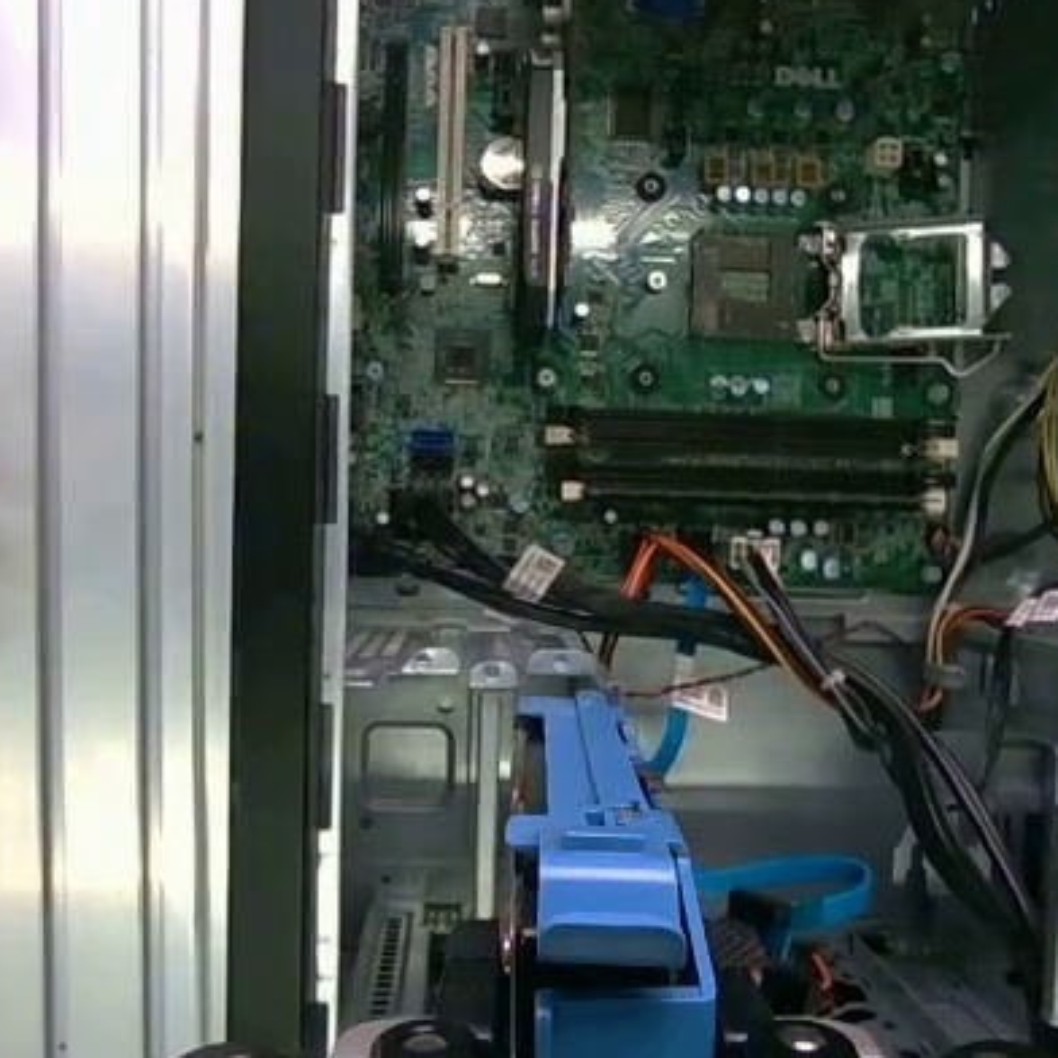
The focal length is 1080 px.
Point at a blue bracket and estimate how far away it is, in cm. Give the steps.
Position in the image: (624, 1045)
Endpoints: (539, 950), (703, 936)
Apparent size = √((703 - 539)² + (950 - 936)²) = 165 px
Physical size ≈ 2.1 cm
Depth = focal length · physical size / apparent size = 1080 · 2.1 / 165 = 13.7 cm
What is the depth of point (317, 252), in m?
0.257
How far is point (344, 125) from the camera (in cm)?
26.2
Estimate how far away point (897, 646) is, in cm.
43.6
